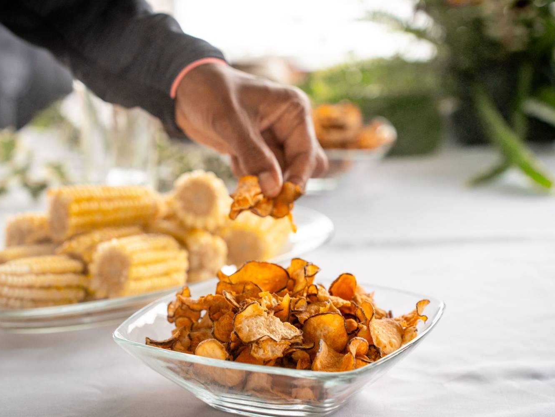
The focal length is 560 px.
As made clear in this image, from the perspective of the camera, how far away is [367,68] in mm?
2007

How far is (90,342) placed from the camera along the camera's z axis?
0.63 meters

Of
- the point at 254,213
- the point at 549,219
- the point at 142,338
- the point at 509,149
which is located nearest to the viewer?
the point at 142,338

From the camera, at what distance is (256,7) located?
391 centimetres

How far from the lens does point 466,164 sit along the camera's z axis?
169 centimetres

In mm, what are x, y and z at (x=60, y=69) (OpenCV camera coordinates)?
(-1044, -671, 2671)

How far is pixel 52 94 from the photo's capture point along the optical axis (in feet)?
8.43

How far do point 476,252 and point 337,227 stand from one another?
282 mm

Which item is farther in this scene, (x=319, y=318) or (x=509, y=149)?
(x=509, y=149)

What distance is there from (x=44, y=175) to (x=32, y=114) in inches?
45.3

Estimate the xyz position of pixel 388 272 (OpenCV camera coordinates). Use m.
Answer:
(0.17, 0.10, 0.86)

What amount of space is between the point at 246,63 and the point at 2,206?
1149mm

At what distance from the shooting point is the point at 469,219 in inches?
45.7

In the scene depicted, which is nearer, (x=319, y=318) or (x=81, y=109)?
(x=319, y=318)

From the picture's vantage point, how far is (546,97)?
1669 mm

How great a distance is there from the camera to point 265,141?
0.78 meters

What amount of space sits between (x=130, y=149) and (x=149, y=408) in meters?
0.83

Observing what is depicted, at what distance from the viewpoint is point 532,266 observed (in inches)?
34.2

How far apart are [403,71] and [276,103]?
4.45 ft

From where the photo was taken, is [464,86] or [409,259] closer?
[409,259]

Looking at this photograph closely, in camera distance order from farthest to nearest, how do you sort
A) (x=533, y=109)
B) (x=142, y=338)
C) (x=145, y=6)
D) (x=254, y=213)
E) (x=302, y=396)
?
1. (x=533, y=109)
2. (x=145, y=6)
3. (x=254, y=213)
4. (x=142, y=338)
5. (x=302, y=396)

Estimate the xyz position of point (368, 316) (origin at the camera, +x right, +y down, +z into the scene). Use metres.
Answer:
(0.08, 0.09, 0.48)

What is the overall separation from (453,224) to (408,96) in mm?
888
